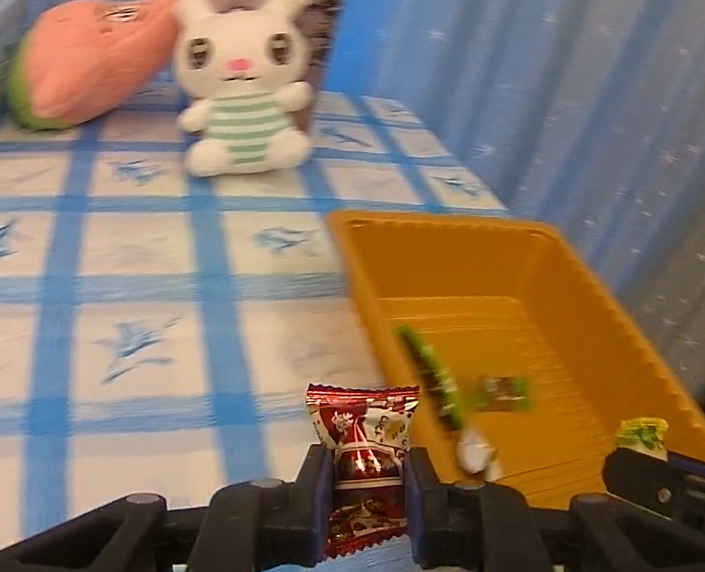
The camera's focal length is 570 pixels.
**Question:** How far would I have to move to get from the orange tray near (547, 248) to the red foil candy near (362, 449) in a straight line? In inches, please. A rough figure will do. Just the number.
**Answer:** 15

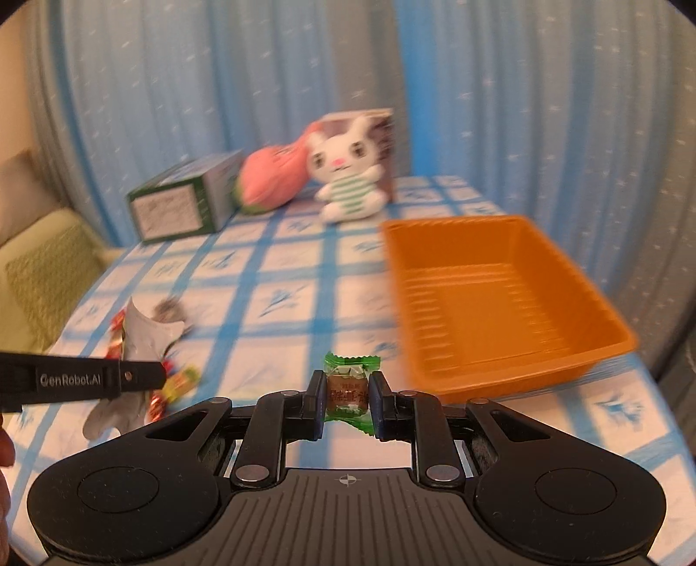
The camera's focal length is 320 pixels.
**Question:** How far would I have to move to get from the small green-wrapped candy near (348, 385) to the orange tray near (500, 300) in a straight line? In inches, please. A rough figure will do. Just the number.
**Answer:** 12

